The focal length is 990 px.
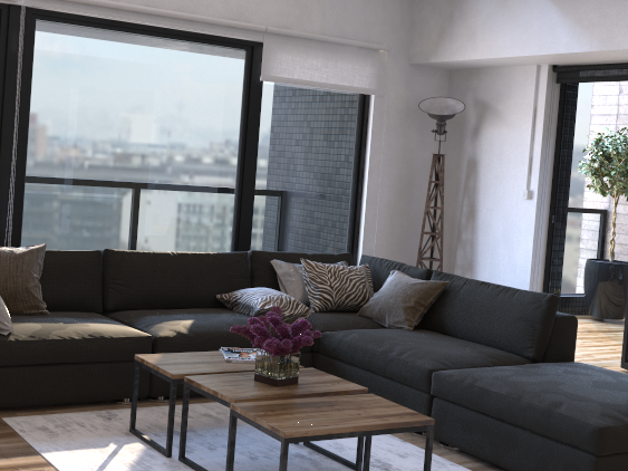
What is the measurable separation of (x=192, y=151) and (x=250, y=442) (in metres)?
2.52

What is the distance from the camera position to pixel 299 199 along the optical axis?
22.7 feet

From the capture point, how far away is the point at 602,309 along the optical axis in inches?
375

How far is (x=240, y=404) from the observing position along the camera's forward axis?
370cm

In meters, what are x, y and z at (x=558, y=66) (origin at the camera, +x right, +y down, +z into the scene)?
(1.63, -1.13, 6.61)

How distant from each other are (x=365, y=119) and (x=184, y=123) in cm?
143

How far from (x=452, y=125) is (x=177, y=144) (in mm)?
2197

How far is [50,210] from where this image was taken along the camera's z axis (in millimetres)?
5941

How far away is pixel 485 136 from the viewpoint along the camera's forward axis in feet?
23.3

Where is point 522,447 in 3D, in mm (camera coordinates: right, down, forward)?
(874, 885, 4207)

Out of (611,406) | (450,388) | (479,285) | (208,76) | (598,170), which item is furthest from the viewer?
(598,170)

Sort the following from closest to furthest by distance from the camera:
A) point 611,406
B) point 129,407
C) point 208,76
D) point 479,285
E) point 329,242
1. point 611,406
2. point 129,407
3. point 479,285
4. point 208,76
5. point 329,242

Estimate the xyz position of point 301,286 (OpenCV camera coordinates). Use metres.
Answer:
(-0.08, 0.31, 6.05)

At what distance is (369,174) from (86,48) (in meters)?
2.25

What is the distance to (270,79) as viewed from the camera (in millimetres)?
6576

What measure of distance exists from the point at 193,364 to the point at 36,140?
220cm

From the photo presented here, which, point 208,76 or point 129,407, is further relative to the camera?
point 208,76

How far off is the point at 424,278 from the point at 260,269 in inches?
39.8

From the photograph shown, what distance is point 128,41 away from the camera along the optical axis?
20.0 feet

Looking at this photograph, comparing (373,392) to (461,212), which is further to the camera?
(461,212)

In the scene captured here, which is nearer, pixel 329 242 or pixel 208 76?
pixel 208 76

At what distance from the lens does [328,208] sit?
706cm

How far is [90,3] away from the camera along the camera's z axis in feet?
19.1
